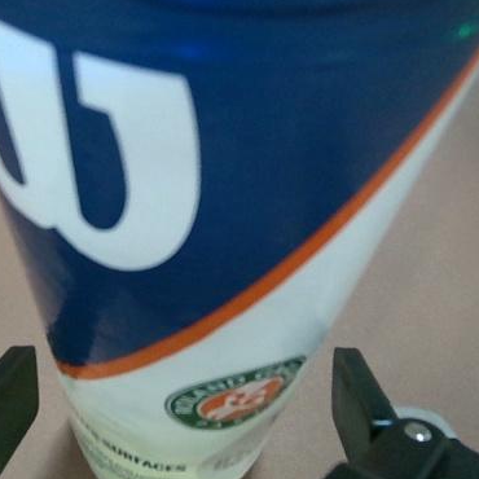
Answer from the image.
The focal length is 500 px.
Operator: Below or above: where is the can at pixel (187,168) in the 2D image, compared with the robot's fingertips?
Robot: above
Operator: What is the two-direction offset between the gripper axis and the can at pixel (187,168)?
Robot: right by 0.2 inches; up by 2.8 inches
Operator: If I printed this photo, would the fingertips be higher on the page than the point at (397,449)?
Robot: yes
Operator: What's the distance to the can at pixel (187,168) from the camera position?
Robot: approximately 3.2 inches
